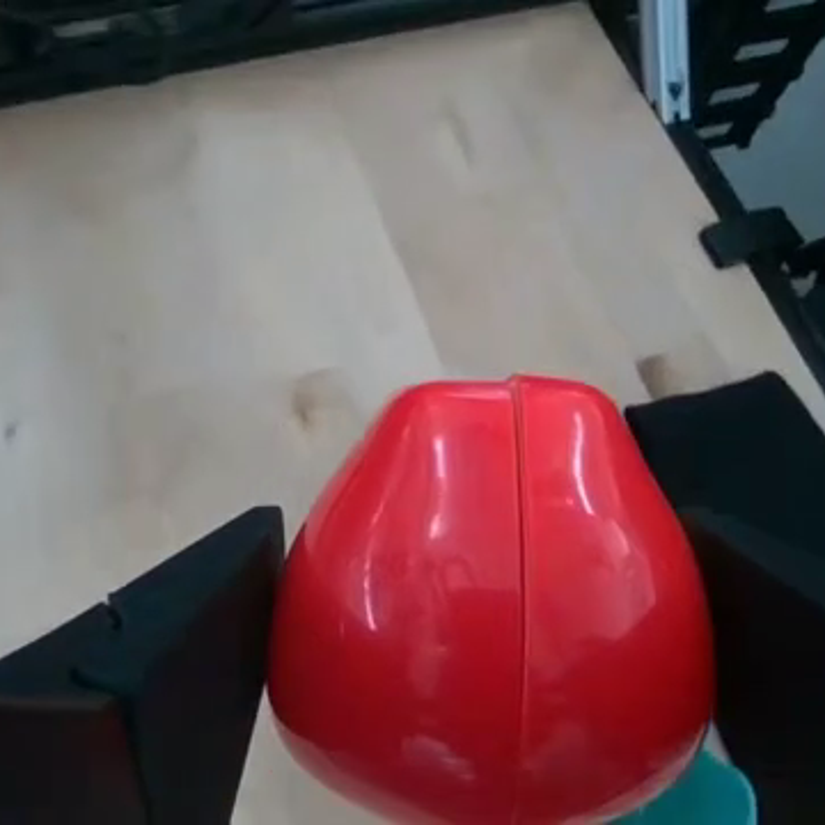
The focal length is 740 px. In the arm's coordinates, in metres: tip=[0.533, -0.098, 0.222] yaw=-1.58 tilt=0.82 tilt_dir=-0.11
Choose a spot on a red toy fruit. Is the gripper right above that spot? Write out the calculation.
Red toy fruit: pixel (493, 665)
Going straight down, the gripper lands at: (493, 549)
Error right in the image ≈ -0.005 m
Error up in the image ≈ -0.020 m
Image right, in the arm's axes = (cos(yaw), sin(yaw)) = (cos(-1.58), sin(-1.58)) = (-0.009, -1.000)
Image up, in the arm's axes = (-sin(yaw), cos(yaw)) = (1.000, -0.009)
Move = error right × image right + error up × image up = -0.005 × (-0.009, -1.000) + (-0.020) × (1.000, -0.009) = (-0.020, 0.005) m
Goal = tip + move = (0.533, -0.098) + (-0.020, 0.005) = (0.513, -0.093) m
Distance to move = √((-0.020)² + 0.005²) = 0.021 m
Lined up (within 0.02 m)? 0.021 ≥ 0.02, so no
